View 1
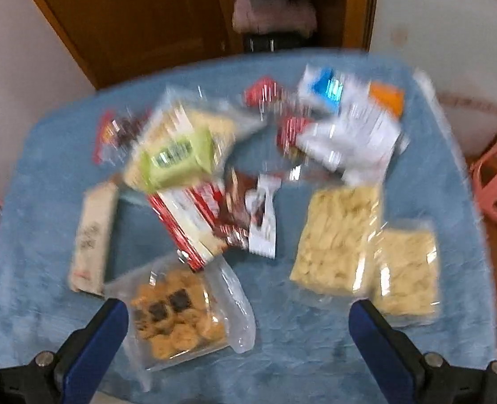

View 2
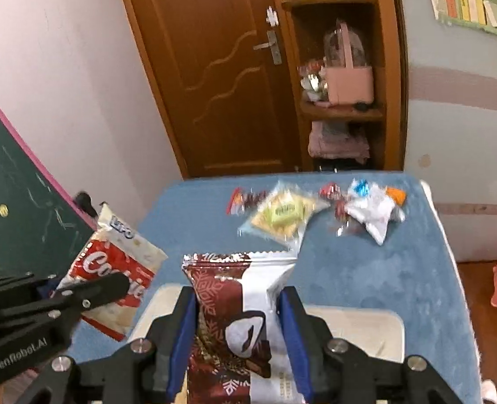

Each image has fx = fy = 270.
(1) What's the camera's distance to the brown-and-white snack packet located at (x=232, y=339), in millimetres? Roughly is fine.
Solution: Approx. 105 mm
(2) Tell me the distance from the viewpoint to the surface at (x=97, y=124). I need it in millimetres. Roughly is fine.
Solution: Approx. 1164 mm
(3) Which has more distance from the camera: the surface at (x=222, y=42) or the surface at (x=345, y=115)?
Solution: The surface at (x=222, y=42)
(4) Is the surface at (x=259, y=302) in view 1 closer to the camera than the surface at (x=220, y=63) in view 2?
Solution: Yes
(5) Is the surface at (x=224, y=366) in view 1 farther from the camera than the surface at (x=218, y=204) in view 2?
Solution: No
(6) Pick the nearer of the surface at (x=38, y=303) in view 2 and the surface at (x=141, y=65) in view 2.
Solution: The surface at (x=38, y=303) in view 2
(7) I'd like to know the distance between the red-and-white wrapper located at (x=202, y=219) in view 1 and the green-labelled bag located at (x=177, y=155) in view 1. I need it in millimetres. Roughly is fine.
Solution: Approx. 70 mm
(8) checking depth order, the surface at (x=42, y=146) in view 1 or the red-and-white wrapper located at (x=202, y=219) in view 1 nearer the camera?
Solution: The red-and-white wrapper located at (x=202, y=219) in view 1
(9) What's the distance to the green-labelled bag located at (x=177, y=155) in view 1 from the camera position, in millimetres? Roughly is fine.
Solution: Approx. 244 mm
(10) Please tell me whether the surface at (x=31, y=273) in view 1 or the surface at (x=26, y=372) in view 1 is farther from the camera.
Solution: The surface at (x=31, y=273) in view 1
